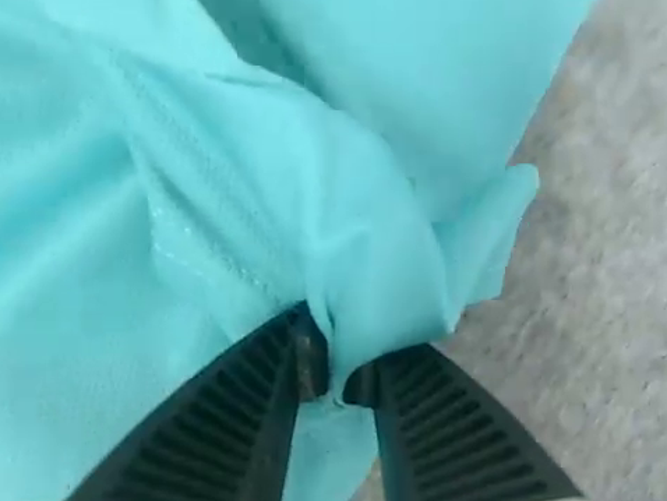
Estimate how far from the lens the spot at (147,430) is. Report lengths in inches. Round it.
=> about 4 in
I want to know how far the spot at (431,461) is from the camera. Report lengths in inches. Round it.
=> about 4 in
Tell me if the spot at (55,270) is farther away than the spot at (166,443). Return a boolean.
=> true
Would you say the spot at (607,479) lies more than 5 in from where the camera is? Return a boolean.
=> true
